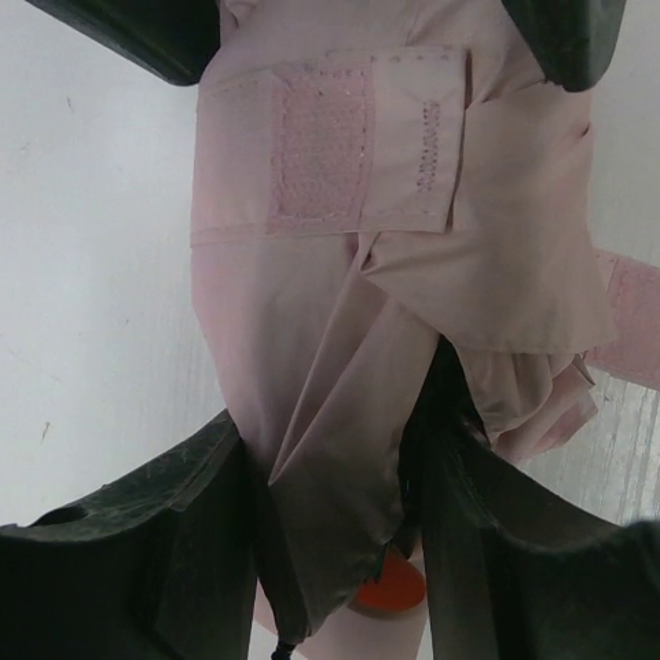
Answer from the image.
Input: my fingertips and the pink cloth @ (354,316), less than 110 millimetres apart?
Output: Yes
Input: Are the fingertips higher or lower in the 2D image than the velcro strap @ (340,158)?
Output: Lower
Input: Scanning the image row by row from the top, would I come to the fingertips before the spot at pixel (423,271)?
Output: No
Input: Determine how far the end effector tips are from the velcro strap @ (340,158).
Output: 2.7 inches
